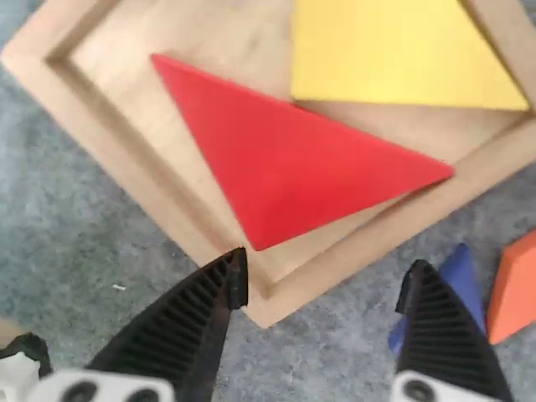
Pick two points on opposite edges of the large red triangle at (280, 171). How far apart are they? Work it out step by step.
Physical size ≈ 4.8 cm
Edges: (252, 246), (304, 110)
Apparent size = √((304 - 252)² + (246 - 110)²) = 146 px
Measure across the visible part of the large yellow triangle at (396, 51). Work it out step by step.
Physical size ≈ 5.7 cm
Edges: (293, 46), (497, 56)
Apparent size = √((497 - 293)² + (56 - 46)²) = 204 px
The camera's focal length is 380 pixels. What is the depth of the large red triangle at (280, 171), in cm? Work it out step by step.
Distance = focal length · physical size / apparent size = 380 · 4.8 / 146 = 12.5 cm
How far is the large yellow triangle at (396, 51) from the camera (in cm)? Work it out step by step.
Distance = focal length · physical size / apparent size = 380 · 5.7 / 204 = 10.6 cm
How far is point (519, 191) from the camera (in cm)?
12.8
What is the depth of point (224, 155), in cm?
11.7
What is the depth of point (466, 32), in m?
0.10
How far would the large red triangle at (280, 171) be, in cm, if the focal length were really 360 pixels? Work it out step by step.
Distance = focal length · physical size / apparent size = 360 · 4.8 / 146 = 11.8 cm
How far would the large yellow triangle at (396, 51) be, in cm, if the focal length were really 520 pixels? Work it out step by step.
Distance = focal length · physical size / apparent size = 520 · 5.7 / 204 = 14.5 cm
